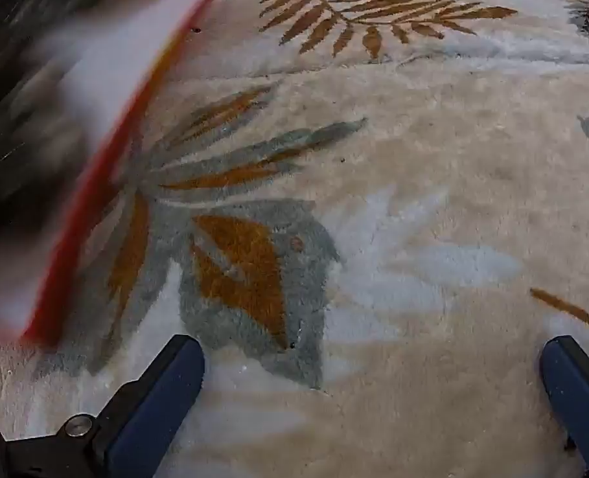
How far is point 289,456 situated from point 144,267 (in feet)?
0.267

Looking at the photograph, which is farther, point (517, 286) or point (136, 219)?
point (136, 219)

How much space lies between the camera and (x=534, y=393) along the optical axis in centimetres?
8.7

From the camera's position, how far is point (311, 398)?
10.0 centimetres

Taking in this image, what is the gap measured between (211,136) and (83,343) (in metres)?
0.099

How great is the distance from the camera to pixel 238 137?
16.4cm

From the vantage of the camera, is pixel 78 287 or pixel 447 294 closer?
pixel 447 294

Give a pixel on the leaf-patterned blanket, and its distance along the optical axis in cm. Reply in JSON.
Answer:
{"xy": [410, 192], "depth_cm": 13.3}

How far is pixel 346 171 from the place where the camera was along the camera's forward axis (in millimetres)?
144

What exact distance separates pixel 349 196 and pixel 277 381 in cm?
6.7

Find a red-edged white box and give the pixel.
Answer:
[8, 101]

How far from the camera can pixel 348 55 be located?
0.605ft

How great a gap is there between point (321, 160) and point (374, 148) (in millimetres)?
21

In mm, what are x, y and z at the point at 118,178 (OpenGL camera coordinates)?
(-79, 26, -165)

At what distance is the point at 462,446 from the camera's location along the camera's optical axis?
0.276 feet

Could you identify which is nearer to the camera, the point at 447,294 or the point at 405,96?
the point at 447,294

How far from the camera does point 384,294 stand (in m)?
0.114

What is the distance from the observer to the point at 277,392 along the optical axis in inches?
4.07

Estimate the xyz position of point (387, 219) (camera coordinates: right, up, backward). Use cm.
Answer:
(3.0, 0.6, -12.9)
